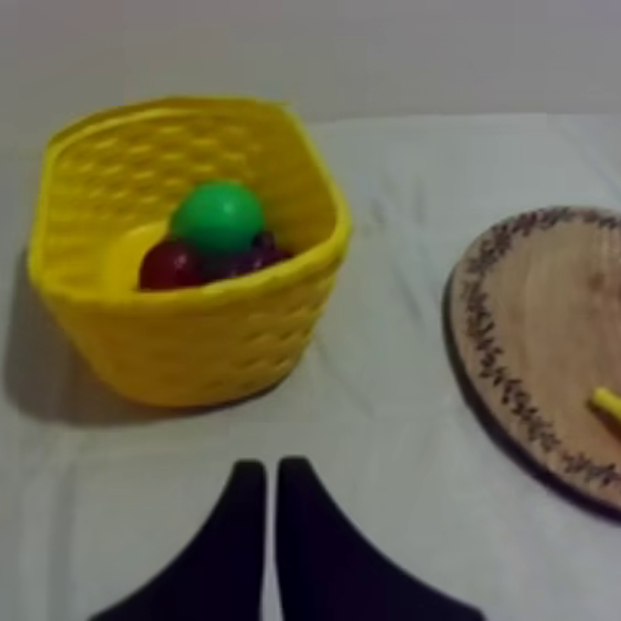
Between the yellow basket near (195, 346) and the small red fruit near (169, 270), the one that comes first in depth is the yellow basket.
The width of the green fruit near (218, 213) is 0.056 m.
In reality, the yellow basket near (195, 346) is 0.174 m wide.
